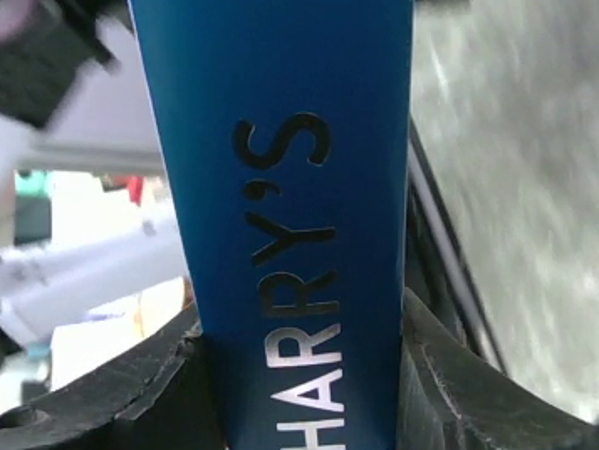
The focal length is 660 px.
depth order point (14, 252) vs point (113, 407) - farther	Point (14, 252)
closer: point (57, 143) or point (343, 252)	Point (343, 252)
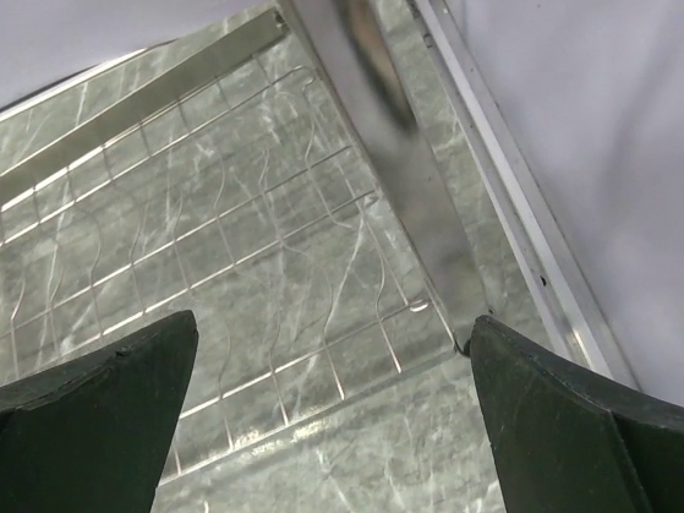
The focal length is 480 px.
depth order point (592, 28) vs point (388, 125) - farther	Point (592, 28)
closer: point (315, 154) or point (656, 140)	Point (656, 140)
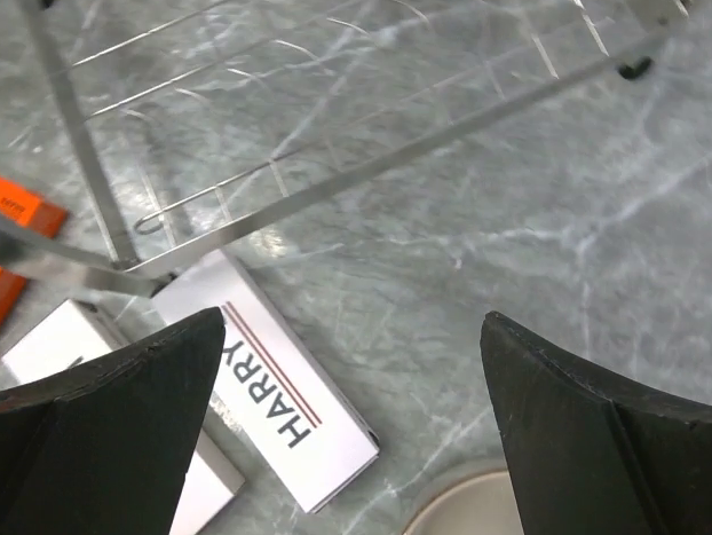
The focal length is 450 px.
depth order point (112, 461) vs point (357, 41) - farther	Point (357, 41)
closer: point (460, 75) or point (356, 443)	Point (356, 443)
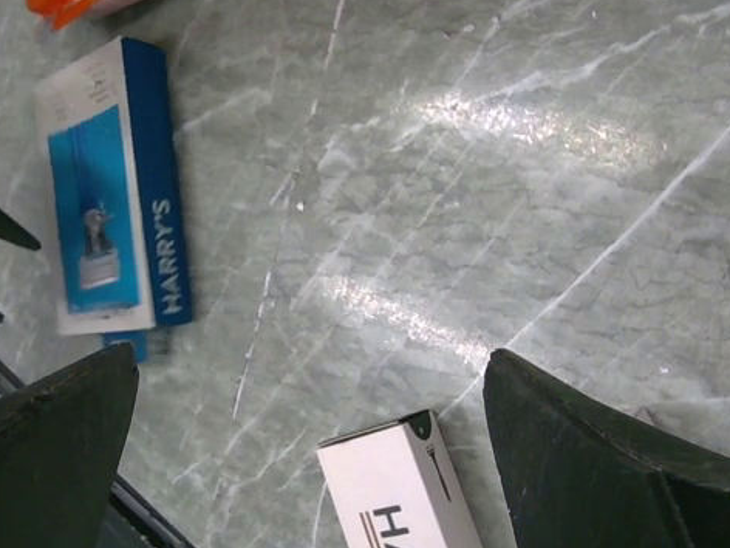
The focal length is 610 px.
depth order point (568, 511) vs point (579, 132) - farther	Point (579, 132)
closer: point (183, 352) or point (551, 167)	Point (551, 167)
